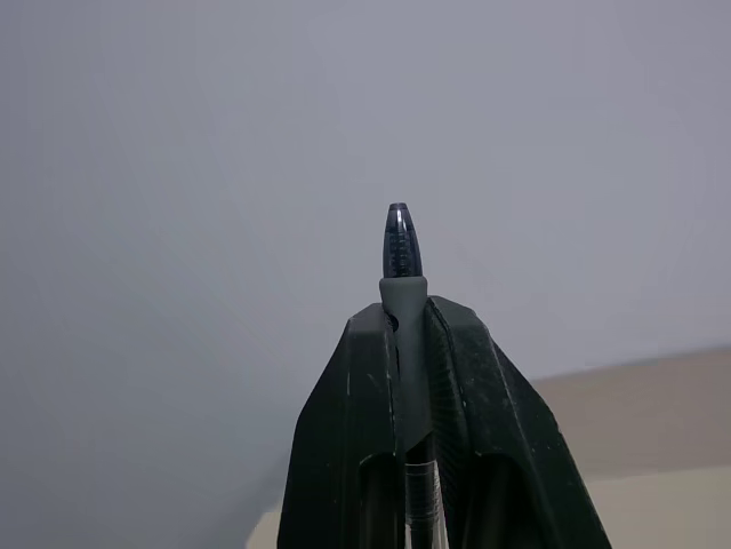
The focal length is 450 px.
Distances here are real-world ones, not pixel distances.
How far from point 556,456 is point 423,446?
1.47 inches

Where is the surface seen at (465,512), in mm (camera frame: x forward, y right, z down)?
(63, 14, 34)

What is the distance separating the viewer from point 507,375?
2.70 inches

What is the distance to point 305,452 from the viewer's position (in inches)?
2.39

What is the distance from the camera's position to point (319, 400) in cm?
6.7

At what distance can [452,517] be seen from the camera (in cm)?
6.8

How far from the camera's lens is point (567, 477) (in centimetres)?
5.7

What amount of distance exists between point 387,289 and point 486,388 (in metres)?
0.04

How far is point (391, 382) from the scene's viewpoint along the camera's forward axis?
0.07 m

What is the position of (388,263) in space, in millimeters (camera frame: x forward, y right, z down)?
(97, 4, -3)

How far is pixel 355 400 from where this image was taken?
6.5cm

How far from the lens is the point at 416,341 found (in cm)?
9.2

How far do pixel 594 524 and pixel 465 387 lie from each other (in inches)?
0.89

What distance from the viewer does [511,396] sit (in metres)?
0.07

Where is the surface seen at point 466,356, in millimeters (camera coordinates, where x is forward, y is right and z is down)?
(71, 15, 13)

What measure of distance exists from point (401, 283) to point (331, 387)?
3.2 cm
